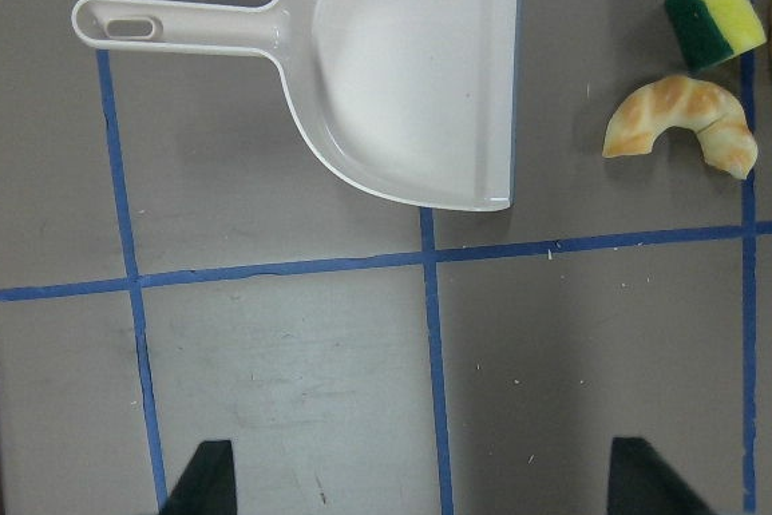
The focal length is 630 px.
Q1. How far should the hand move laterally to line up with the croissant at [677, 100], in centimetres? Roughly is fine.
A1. 19 to the right

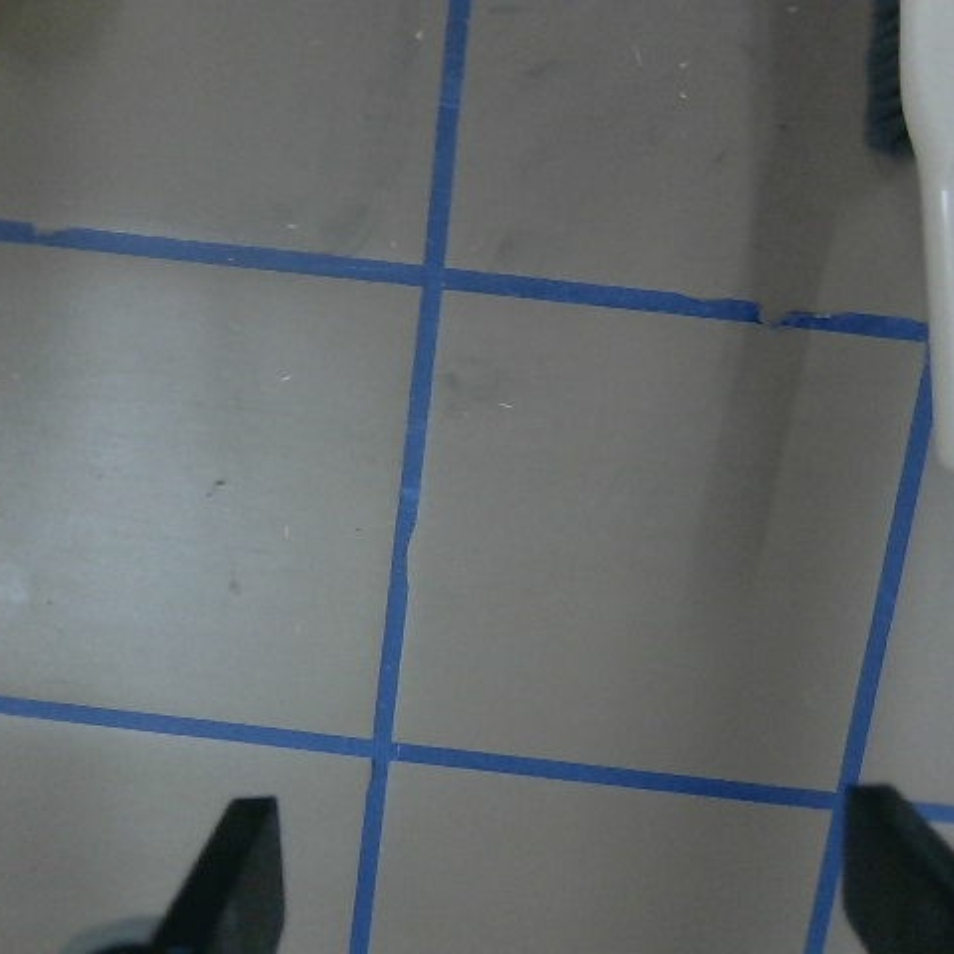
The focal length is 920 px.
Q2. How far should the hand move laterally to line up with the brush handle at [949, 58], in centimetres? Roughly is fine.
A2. 17 to the right

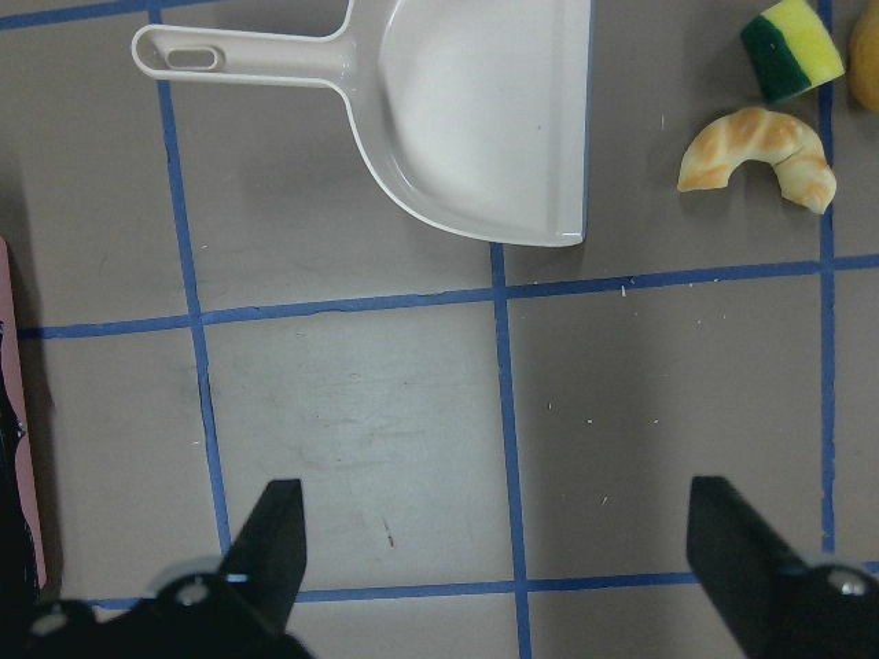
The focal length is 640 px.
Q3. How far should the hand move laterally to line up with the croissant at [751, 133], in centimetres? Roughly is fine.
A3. 18 to the right

